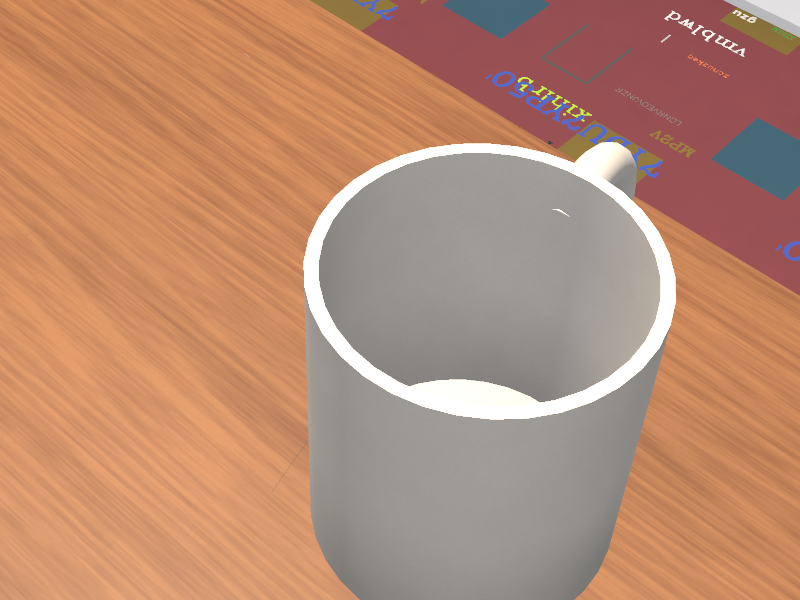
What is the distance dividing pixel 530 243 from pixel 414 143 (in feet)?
0.375

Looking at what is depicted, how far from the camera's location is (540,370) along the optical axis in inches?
13.50

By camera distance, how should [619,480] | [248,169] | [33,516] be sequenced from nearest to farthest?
[619,480] < [33,516] < [248,169]

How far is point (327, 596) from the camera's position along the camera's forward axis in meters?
0.318

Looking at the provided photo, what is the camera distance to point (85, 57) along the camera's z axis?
0.442 meters

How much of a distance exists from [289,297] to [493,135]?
0.294 feet

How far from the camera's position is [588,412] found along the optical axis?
255mm

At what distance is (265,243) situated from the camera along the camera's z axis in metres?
0.390

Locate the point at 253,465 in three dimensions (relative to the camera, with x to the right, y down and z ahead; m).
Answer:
(-0.036, 0.041, 0.341)

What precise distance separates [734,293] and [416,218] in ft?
0.389

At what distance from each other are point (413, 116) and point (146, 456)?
145 millimetres

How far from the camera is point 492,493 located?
10.55 inches

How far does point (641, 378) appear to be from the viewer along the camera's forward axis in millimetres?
262

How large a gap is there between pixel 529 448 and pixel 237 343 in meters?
0.129

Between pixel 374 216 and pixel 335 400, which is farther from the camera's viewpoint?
pixel 374 216

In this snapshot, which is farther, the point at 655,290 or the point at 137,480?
the point at 137,480

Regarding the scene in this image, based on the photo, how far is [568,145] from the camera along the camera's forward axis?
1.373 meters

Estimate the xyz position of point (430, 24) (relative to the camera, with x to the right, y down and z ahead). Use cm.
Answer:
(3.3, -29.7, 149.4)

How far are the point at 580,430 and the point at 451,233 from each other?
0.235 ft

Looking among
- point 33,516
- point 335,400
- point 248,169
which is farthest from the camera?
point 248,169

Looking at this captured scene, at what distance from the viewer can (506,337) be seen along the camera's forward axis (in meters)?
0.340

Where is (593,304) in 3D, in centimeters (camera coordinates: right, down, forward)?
(4.4, 0.1, 31.3)

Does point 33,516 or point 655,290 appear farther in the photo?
point 33,516
